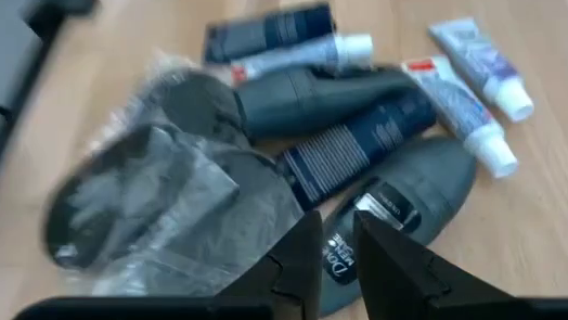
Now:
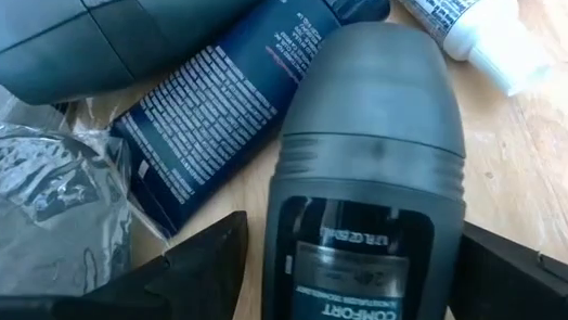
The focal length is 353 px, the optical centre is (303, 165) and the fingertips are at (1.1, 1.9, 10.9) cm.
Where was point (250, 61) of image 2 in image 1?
[362, 135]
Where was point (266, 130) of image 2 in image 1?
[362, 171]
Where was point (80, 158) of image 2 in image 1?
[269, 169]
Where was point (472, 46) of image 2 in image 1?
[477, 148]
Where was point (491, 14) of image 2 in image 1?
[488, 134]
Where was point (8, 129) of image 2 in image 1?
[247, 150]
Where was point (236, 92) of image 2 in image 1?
[352, 150]
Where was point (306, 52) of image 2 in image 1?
[390, 135]
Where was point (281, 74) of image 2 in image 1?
[376, 145]
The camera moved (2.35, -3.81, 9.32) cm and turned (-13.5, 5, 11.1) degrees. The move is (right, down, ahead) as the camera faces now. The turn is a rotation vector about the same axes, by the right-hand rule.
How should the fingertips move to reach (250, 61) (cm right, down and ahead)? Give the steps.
Match in image 1: (362, 135)
Lens distortion: small
Corrected for the turn = (362, 135) rotated by (13.5, -5, -11.1) degrees = (318, 41)
Disparity in x = 318 - 250 = 68 px
Pixels from centre = 318 - 303 = 15 px
Depth = (focal length · move right - pixels from centre · move ahead) / disparity = (353 · 2.35 - 15 · 9.32) / 68 = (829.55 - 139.8) / 68 = 689.75 / 68 = 10.1 cm
Right of the camera = (x - centre x) · depth / focal length = (250 - 303) · 10.1 / 353 = -1.5 cm
Down from the camera = (y - centre y) · depth / focal length = (61 - 165) · 10.1 / 353 = -3.0 cm
From the fingertips = (right, down, depth) - fingertips = (-1.5, -3.0, 10.1) - (1.1, 1.9, 10.9) = (-2.6, -4.9, -0.8) cm
Would the fingertips close on that exact spot? no
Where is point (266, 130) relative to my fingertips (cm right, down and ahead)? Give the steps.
Match in image 1: (362, 171)
Lens distortion: small
Corrected for the turn = (362, 171) rotated by (13.5, -5, -11.1) degrees = (324, 79)
Disparity in x = 324 - 266 = 58 px
Pixels from centre = 324 - 303 = 21 px
Depth = (focal length · move right - pixels from centre · move ahead) / disparity = (353 · 2.35 - 21 · 9.32) / 58 = (829.55 - 195.72) / 58 = 633.83 / 58 = 10.9 cm
Right of the camera = (x - centre x) · depth / focal length = (266 - 303) · 10.9 / 353 = -1.1 cm
Down from the camera = (y - centre y) · depth / focal length = (130 - 165) · 10.9 / 353 = -1.1 cm
From the fingertips = (right, down, depth) - fingertips = (-1.1, -1.1, 10.9) - (1.1, 1.9, 10.9) = (-2.2, -3.0, 0.0) cm
Would the fingertips close on that exact spot? no
